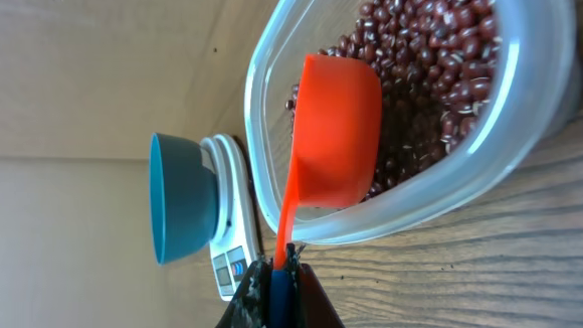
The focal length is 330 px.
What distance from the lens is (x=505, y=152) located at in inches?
2.95

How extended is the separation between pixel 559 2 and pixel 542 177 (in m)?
0.084

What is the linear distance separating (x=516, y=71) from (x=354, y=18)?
0.111 m

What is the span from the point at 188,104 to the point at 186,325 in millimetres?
537

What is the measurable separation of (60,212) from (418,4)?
1176 millimetres

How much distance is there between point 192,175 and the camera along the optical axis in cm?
36.9

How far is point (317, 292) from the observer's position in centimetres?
7.3

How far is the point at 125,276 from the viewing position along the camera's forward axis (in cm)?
105.8

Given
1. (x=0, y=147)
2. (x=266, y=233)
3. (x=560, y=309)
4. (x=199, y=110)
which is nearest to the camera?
(x=560, y=309)

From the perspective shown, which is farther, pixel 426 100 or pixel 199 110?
pixel 199 110

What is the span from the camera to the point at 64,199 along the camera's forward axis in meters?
1.007

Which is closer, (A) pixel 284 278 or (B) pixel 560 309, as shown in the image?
(A) pixel 284 278

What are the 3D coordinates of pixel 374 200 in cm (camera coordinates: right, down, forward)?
(2.9, 1.3, 11.4)

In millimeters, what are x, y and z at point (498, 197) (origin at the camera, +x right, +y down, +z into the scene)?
(92, 15, 146)

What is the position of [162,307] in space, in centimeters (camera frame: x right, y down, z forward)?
(-43.3, 48.0, 109.4)

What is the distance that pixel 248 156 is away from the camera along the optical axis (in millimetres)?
414

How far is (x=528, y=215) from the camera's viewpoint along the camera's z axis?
13.5 centimetres

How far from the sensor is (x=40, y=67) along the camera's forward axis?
0.580 m

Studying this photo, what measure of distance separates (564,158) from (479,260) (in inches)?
2.28

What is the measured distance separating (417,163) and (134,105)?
765 millimetres

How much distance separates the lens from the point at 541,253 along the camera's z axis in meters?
0.131

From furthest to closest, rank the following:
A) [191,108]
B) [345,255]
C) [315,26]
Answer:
[191,108] → [345,255] → [315,26]

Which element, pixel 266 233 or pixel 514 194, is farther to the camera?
pixel 266 233
